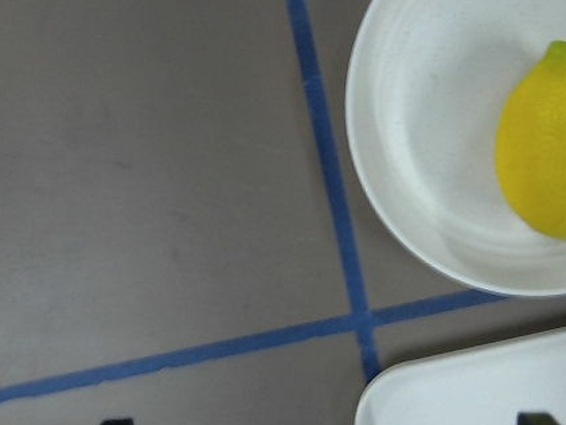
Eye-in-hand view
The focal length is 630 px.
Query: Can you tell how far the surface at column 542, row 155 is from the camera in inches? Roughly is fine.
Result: 11
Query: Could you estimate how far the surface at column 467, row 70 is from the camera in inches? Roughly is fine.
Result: 13
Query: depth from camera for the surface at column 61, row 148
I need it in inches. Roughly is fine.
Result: 13
